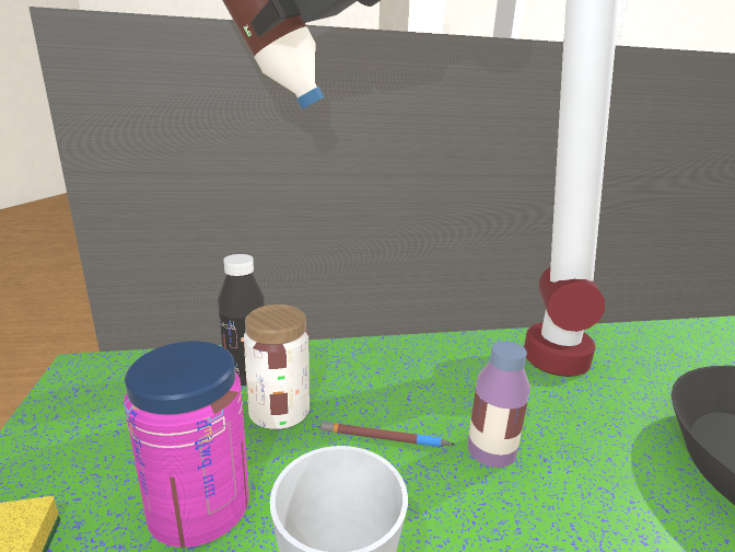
which one closer to camera, the pen at (384,434) or the spot at (188,418)? -> spot at (188,418)
What's the camera's distance to the spot at (463,423) (centimeters)? Round it. Digits only. -> 50
How far off is the spot at (621,347) from whoever took this picture (centimeters)? Round it. Digits only. -> 65
Given the spot at (527,539) and the jar at (277,366), return the one closer to the camera. -> spot at (527,539)
Which is further into the scene, the spot at (650,115) or the bottle at (499,406)? -> spot at (650,115)
What distance separates the spot at (324,376) from the camera (centimeters)? Round it. Digits only. -> 57
Quick one: depth of the spot at (567,88) (centimeters)? Round it. Digits only. -> 49
